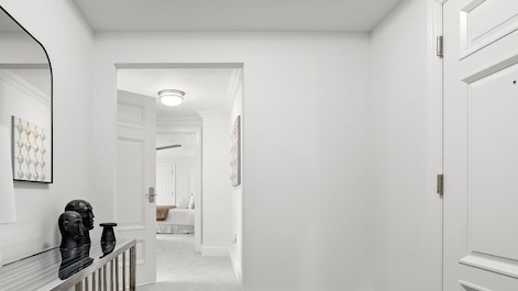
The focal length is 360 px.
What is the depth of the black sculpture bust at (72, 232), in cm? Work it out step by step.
Edge pixels: (71, 211), (71, 249)
Physical span ≈ 21.6 cm
Span in pixels = 249 − 211 = 38 px
Depth = focal length × physical span ÷ span in pixels = 360 × 21.6 ÷ 38 = 204.6 cm
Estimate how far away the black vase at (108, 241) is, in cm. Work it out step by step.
Edge pixels: (105, 222), (105, 255)
Physical span ≈ 21.4 cm
Span in pixels = 255 − 222 = 33 px
Depth = focal length × physical span ÷ span in pixels = 360 × 21.4 ÷ 33 = 233.5 cm
